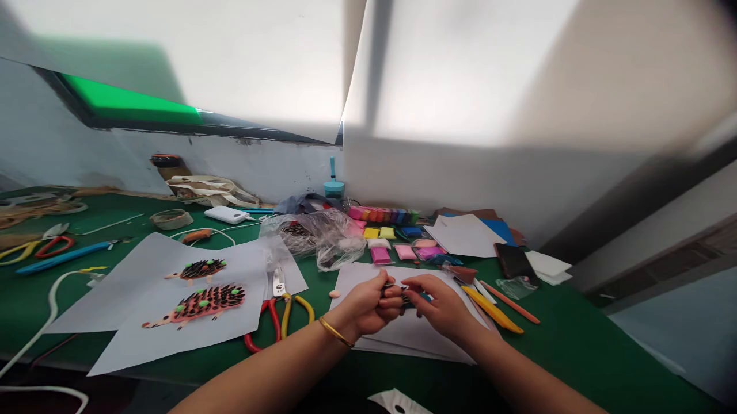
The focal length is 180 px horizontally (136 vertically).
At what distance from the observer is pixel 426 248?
543 millimetres

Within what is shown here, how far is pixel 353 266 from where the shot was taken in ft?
1.58

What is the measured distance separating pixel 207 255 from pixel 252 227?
0.679 ft

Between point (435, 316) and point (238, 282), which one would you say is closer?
point (435, 316)

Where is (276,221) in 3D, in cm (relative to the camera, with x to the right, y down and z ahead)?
(-21.6, 3.8, 47.1)

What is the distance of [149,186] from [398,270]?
114.5cm

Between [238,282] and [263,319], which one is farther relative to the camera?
[238,282]

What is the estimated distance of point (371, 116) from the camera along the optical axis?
536 mm

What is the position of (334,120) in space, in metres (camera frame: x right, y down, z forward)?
(-0.080, -0.356, 0.550)

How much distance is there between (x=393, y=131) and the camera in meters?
0.55

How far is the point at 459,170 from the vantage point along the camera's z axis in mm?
615

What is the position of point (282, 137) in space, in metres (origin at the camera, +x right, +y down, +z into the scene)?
(-0.258, -0.319, 0.605)

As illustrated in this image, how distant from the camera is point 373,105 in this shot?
517 millimetres

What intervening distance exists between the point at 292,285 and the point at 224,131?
67.5cm

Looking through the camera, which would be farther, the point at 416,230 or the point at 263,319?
the point at 416,230

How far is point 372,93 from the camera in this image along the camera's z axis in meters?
0.50

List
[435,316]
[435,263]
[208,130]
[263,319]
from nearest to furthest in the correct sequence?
[435,316] < [263,319] < [435,263] < [208,130]

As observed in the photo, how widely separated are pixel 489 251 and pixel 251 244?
0.68 meters

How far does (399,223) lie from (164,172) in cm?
89.7

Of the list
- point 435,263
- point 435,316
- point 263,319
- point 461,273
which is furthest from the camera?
point 435,263

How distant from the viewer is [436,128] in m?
0.54

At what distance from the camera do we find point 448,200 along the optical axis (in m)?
0.70

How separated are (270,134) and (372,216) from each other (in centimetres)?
50.0
